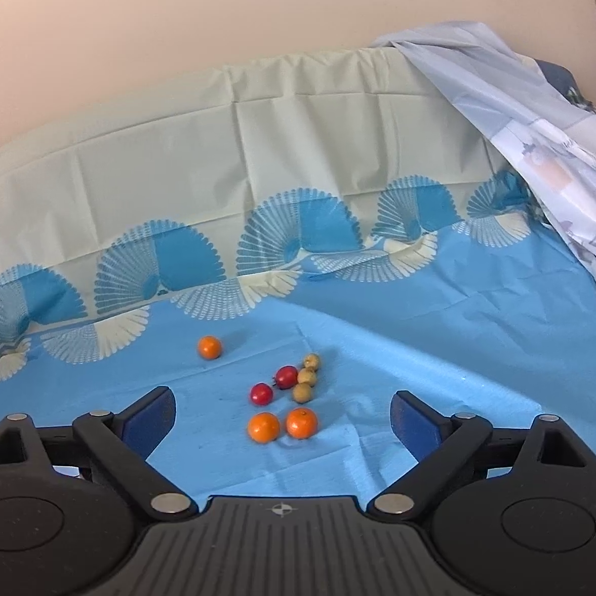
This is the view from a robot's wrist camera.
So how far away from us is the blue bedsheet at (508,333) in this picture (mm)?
507 mm.
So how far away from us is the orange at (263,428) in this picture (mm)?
433 mm.
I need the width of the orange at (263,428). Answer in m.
0.040 m.
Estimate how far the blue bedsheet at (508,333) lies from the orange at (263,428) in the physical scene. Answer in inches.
15.3 in.
